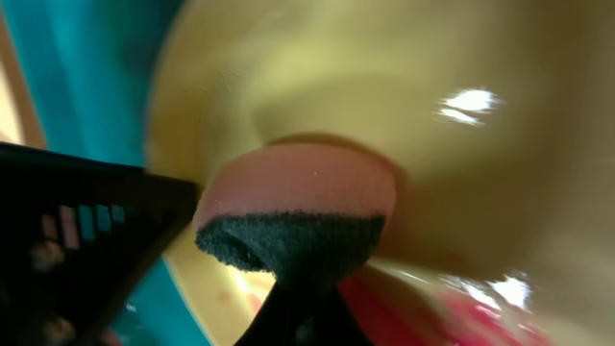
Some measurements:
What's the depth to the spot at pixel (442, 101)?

81 millimeters.

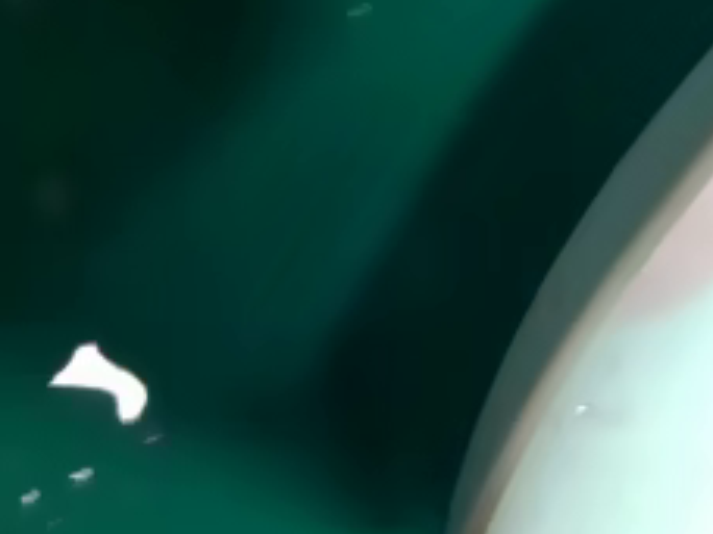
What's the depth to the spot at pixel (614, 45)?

83 millimeters.

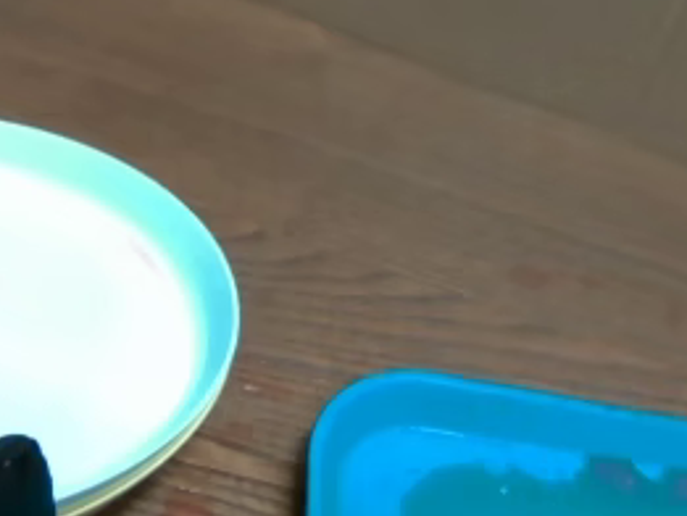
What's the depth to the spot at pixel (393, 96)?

551 millimeters.

